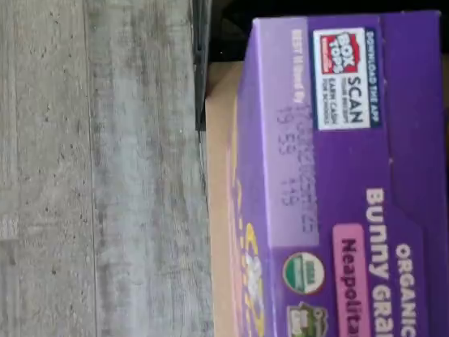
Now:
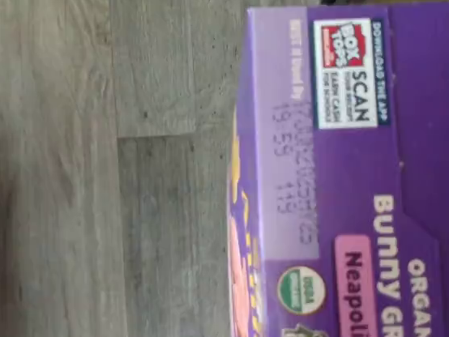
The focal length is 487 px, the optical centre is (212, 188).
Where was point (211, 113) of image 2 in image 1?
[41, 210]
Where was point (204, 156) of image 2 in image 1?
[30, 272]
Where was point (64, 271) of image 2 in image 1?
out of view
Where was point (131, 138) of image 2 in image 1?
out of view
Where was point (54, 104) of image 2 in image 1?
out of view
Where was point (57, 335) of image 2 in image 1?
out of view
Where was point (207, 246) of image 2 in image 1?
out of view
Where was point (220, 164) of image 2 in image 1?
[53, 282]
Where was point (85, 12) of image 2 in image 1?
out of view
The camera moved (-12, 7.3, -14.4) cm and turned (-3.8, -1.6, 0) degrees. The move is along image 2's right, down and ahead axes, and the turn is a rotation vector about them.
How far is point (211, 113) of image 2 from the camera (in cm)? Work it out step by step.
Match in image 1: (41, 210)
Lens distortion: small
Corrected for the turn = (41, 210) rotated by (3.8, 1.6, 0) degrees = (56, 178)
Disparity in x = 56 - 211 = -155 px
Pixels from centre = 56 - 212 = -156 px
Depth = (focal length × move right - pixels from centre × move ahead) / disparity = (487 × (-12) - (-156) × (-14.4)) / (-155) = (-5844 - 2246.4) / (-155) = -8090.4 / (-155) = 52.2 cm
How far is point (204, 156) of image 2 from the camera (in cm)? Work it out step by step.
Match in image 1: (30, 272)
Lens distortion: small
Corrected for the turn = (30, 272) rotated by (3.8, 1.6, 0) degrees = (47, 238)
Disparity in x = 47 - 204 = -157 px
Pixels from centre = 47 - 212 = -165 px
Depth = (focal length × move right - pixels from centre × move ahead) / disparity = (487 × (-12) - (-165) × (-14.4)) / (-157) = (-5844 - 2376) / (-157) = -8220 / (-157) = 52.4 cm
